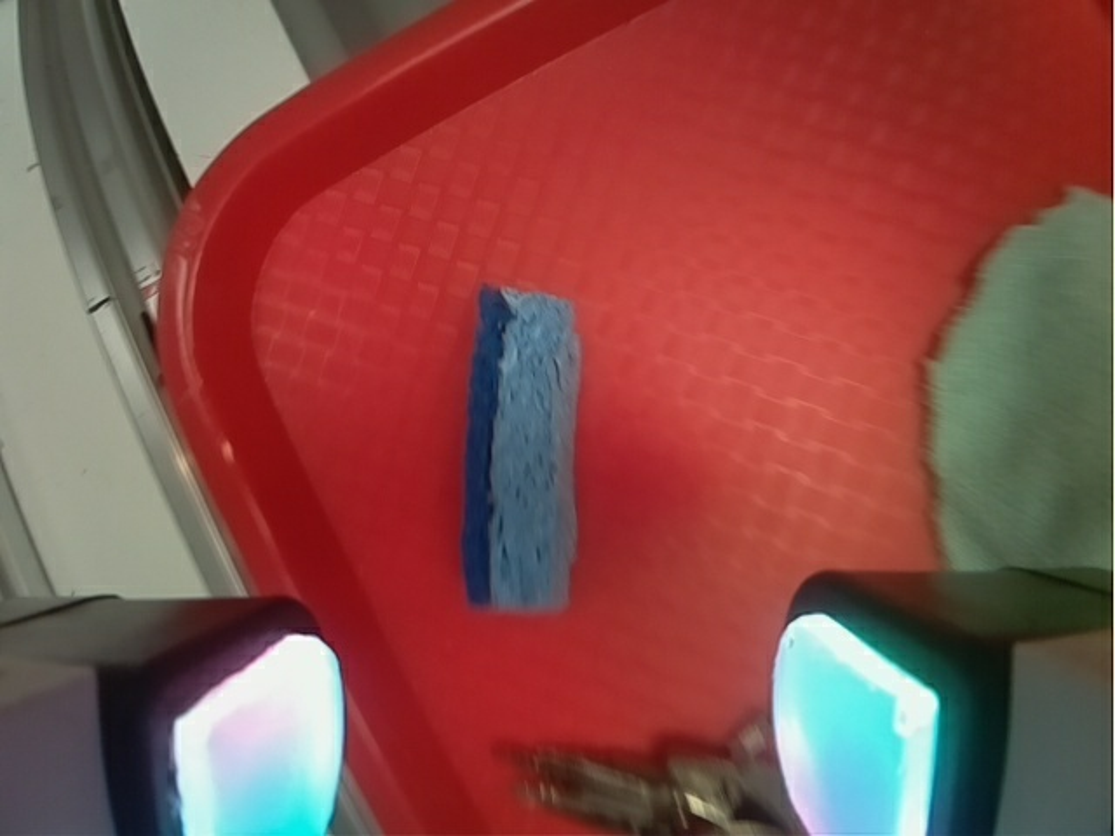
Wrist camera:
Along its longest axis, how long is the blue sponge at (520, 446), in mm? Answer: 65 mm.
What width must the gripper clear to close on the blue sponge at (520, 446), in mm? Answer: 24 mm.
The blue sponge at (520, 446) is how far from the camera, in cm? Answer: 11.9 cm.
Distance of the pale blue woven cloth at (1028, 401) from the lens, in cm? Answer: 12.2 cm.
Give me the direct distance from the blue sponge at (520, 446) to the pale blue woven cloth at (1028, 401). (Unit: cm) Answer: 11.6 cm.
